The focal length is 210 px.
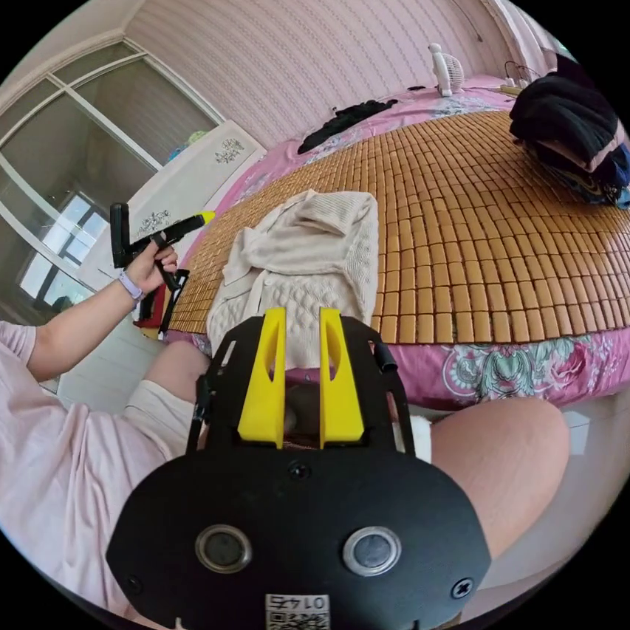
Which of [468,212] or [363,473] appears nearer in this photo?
[363,473]

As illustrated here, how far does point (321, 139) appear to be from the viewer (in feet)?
3.008

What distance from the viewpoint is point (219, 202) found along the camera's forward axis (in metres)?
1.338

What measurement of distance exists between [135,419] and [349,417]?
48.7cm

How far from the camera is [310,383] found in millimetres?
356

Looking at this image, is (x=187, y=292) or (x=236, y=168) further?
(x=236, y=168)

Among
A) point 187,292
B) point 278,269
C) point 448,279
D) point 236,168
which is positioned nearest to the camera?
point 448,279

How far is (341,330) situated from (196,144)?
1.967 metres

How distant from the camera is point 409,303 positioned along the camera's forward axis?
0.284 meters

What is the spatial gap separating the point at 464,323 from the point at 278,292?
33.1 centimetres

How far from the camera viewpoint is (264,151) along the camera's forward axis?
5.303 ft

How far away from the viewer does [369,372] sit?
0.080 metres

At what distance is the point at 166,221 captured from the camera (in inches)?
41.34

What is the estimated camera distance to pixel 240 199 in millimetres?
1139

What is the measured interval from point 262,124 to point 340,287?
82.48 inches

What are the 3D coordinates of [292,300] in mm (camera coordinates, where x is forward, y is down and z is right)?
(387, -27, -42)

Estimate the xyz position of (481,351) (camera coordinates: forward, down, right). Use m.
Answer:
(0.212, 0.047, 0.209)

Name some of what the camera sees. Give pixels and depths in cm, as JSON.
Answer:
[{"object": "cardigan", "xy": [313, 250], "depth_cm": 42.8}]
